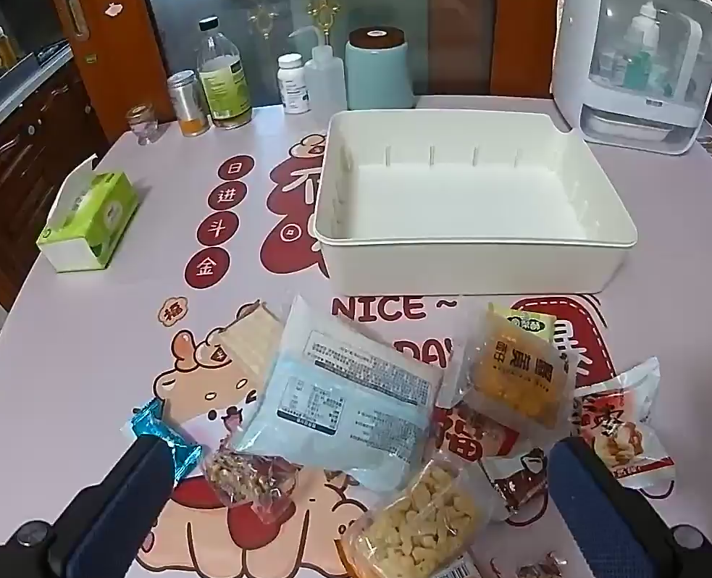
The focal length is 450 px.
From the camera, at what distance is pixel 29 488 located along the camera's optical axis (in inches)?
12.82

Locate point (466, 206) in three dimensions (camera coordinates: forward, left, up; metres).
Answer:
(0.535, -0.137, 0.103)

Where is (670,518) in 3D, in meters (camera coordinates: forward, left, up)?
(0.274, -0.272, -0.192)

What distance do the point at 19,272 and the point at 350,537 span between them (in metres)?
1.455

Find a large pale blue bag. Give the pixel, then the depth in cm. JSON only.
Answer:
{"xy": [352, 395], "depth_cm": 31.9}

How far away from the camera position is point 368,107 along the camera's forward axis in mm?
676

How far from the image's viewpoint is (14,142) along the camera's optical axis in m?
1.164

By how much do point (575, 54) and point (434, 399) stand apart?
1.827 ft

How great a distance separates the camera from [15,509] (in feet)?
1.014

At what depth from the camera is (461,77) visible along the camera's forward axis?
2.495ft

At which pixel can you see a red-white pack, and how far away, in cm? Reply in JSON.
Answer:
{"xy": [620, 424], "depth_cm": 28.6}

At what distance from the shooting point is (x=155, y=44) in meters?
0.652

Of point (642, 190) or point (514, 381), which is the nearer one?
point (514, 381)

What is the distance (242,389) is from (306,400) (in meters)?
0.112

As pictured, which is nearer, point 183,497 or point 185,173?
point 183,497

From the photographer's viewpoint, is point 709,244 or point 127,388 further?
point 709,244

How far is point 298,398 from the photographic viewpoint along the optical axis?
0.305 metres

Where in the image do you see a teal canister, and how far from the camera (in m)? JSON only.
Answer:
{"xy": [379, 69], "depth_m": 0.621}

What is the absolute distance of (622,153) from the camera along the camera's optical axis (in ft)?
2.007

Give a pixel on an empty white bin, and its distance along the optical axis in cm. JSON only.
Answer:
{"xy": [475, 246], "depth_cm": 38.0}

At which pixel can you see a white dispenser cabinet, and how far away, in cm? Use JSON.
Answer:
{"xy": [634, 54], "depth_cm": 51.1}

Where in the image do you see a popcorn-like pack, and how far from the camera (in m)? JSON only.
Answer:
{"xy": [417, 533], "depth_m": 0.260}

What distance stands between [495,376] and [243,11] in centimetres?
71.5
